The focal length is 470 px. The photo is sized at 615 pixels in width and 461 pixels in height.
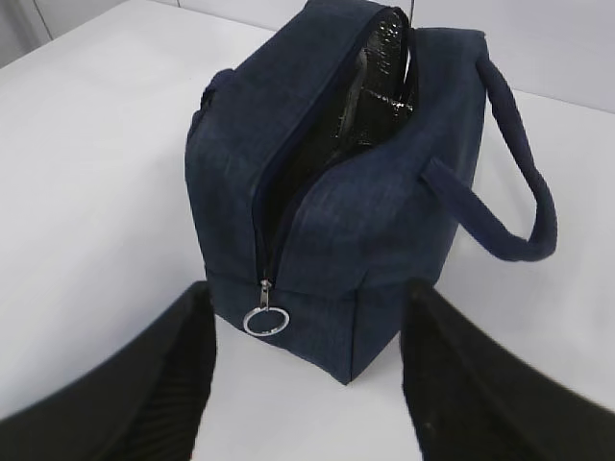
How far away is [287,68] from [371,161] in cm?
8.0

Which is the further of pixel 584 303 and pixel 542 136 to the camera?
pixel 542 136

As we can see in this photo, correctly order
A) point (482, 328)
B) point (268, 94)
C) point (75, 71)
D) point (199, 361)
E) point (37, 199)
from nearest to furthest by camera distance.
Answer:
point (199, 361) → point (268, 94) → point (482, 328) → point (37, 199) → point (75, 71)

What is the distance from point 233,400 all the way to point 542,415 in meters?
0.300

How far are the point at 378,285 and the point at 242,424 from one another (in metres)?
0.145

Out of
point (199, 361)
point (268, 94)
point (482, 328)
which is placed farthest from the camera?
point (482, 328)

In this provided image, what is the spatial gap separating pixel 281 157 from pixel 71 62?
575 mm

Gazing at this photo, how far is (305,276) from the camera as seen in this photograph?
0.256 metres

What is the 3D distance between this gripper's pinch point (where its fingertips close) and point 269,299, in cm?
17.1

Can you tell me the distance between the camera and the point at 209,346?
114mm

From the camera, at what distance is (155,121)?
56.8 centimetres

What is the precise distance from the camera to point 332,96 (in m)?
0.279

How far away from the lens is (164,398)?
0.276 feet

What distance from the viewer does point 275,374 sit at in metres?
0.345

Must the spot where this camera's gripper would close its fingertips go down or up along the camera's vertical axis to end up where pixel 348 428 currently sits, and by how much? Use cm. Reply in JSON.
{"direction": "down", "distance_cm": 11.8}

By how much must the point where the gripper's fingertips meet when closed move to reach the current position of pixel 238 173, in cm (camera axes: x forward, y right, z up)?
(11.4, -3.4, 4.5)

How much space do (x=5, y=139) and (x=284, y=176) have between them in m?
0.469

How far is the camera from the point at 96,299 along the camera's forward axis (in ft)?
1.309

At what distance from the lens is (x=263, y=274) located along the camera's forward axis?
0.274m

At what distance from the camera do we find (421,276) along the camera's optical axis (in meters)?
0.276

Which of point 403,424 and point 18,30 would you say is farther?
point 18,30

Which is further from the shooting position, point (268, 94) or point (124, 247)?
point (124, 247)

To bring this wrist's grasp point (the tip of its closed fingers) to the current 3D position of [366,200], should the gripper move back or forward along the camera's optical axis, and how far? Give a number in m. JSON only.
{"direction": "forward", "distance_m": 0.103}

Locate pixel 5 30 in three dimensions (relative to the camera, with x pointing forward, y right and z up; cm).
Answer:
(114.1, -73.3, 44.1)

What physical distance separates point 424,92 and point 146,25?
61.4 cm

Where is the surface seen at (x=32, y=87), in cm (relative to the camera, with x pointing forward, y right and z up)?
(63.5, -37.1, 16.8)

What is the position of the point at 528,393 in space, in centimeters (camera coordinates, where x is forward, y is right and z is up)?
(7.2, 3.3, -2.7)
